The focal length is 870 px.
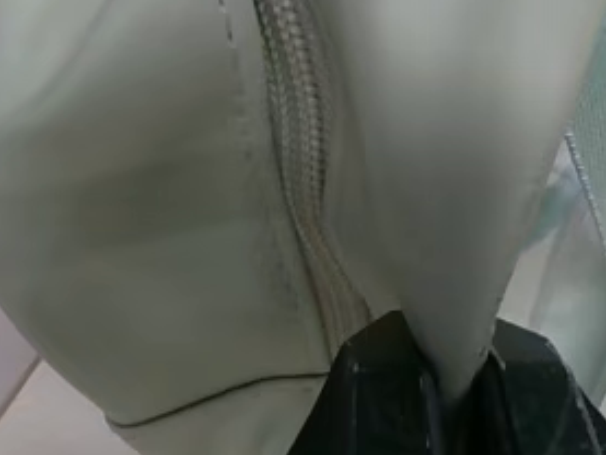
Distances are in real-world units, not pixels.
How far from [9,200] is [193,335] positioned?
0.033m

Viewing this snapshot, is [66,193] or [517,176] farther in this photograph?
[66,193]

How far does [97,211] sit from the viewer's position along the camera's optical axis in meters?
0.101

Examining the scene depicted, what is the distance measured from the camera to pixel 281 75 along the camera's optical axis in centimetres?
8.8

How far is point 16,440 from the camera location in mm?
249

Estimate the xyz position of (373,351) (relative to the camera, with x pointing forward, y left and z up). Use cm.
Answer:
(8.5, -0.7, -1.2)

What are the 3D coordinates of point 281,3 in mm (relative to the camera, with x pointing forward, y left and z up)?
(84, 2, 21)

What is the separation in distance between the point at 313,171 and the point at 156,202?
0.019 meters

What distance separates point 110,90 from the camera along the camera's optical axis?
91 mm

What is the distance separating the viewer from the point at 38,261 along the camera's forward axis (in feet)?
0.348

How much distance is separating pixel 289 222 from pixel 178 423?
0.167 feet

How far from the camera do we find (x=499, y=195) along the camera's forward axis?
0.070m

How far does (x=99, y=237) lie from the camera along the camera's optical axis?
4.13 inches

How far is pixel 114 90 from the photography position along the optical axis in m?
0.091

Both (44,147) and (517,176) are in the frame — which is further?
(44,147)

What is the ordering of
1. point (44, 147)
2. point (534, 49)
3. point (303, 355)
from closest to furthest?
point (534, 49) → point (44, 147) → point (303, 355)

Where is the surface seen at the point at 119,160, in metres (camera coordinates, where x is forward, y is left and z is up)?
(0.097, 0.020, 0.007)

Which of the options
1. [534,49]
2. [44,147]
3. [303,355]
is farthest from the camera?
[303,355]

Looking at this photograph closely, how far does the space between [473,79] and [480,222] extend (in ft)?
0.038

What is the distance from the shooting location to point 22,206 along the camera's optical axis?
0.100 metres

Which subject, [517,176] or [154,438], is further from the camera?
[154,438]

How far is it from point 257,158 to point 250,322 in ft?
0.099
